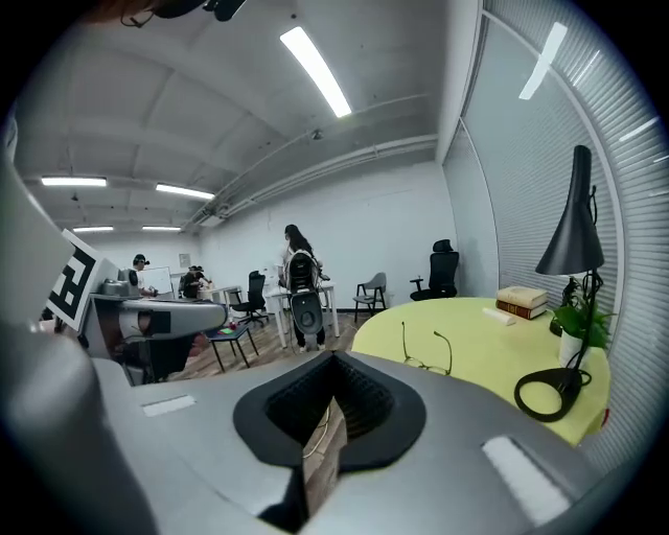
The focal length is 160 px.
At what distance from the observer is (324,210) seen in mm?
3187

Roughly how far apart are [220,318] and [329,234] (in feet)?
10.319

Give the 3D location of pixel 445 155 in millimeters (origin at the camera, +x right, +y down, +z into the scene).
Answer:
(1612, -1644, 1672)

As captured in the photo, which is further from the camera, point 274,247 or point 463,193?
point 274,247

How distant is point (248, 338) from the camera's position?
2344mm

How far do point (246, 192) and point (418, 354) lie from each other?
192.10 inches

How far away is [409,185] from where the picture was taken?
8.039 ft

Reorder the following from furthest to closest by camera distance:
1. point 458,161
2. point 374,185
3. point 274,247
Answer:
1. point 274,247
2. point 374,185
3. point 458,161

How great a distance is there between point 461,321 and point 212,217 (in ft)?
18.163

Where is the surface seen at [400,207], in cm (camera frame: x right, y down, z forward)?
(119.9, -110.8, 256.2)

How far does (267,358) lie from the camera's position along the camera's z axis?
1715mm

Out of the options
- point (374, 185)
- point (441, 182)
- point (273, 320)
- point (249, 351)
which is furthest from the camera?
point (273, 320)

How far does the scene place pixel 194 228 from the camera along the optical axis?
4.749 m

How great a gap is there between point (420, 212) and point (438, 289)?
4.342 feet

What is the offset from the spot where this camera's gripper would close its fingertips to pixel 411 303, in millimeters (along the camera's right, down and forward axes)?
(527, 173, 868)

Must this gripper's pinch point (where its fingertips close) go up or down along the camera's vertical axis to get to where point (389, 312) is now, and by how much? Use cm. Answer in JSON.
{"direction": "down", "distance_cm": 19.9}

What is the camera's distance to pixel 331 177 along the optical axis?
305.7cm

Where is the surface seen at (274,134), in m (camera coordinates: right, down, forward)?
(-1.181, -2.720, 2.470)

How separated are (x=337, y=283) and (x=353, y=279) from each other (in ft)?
1.220

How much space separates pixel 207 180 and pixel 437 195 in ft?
17.138

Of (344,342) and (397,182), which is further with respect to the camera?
(397,182)

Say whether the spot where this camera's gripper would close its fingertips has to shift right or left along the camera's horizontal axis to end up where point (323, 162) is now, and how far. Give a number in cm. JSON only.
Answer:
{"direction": "left", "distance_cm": 16.4}

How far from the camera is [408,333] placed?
59.5cm

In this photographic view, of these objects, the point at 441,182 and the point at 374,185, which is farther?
the point at 374,185

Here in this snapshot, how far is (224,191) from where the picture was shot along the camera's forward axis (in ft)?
11.565

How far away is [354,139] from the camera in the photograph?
2.514 m

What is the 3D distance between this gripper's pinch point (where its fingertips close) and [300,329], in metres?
1.615
